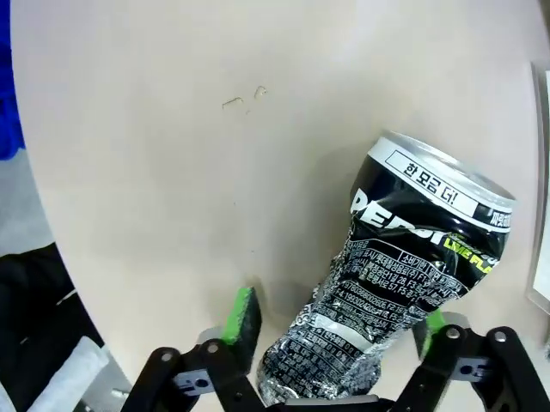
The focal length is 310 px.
### How far is it from the surface at (47, 284) over to the surface at (107, 333)? Give it in millimeters.
roughly 490 millimeters

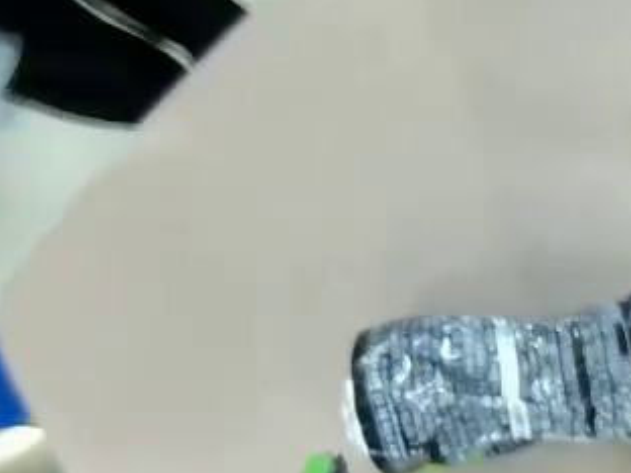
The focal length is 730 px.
### How far is it from the surface at (371, 427) over to the surface at (118, 67)? Give it in millimeters.
roughly 774 millimeters

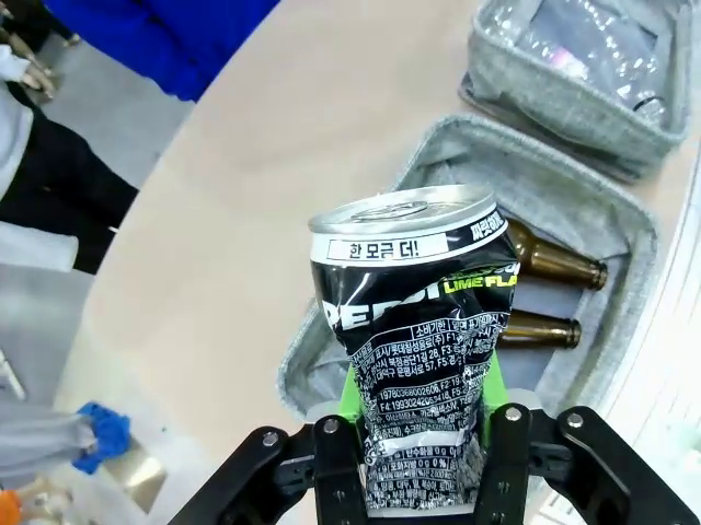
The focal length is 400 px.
### How far is it from the Bottle basket seen at (613, 234) over to the surface at (393, 23)? Give it in millimeters.
roughly 367 millimeters

